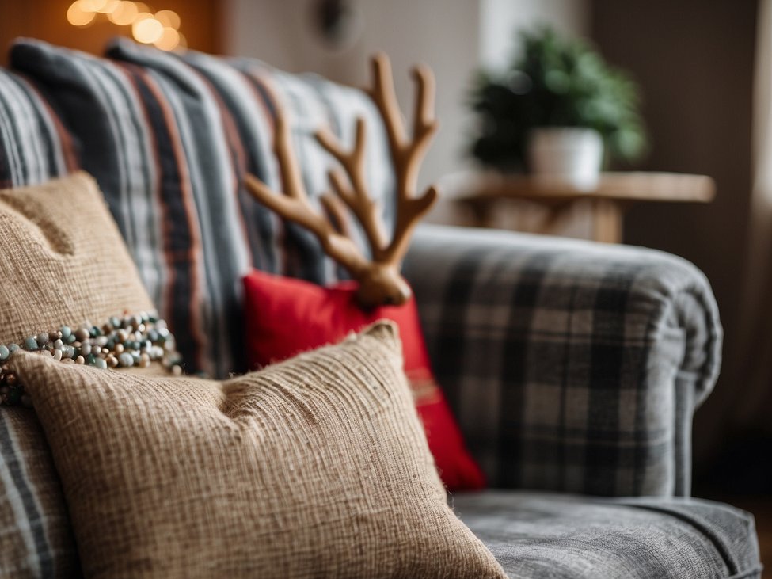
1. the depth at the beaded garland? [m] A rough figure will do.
I'd estimate 1.6m.
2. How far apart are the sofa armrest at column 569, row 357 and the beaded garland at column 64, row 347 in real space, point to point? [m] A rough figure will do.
Estimated: 0.7m.
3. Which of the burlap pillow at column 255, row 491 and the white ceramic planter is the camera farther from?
The white ceramic planter, it's more distant.
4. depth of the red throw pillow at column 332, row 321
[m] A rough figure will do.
It's 2.0m away.
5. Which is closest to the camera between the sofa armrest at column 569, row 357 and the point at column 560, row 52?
the sofa armrest at column 569, row 357
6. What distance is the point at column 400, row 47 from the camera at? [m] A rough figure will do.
The depth is 3.7m.
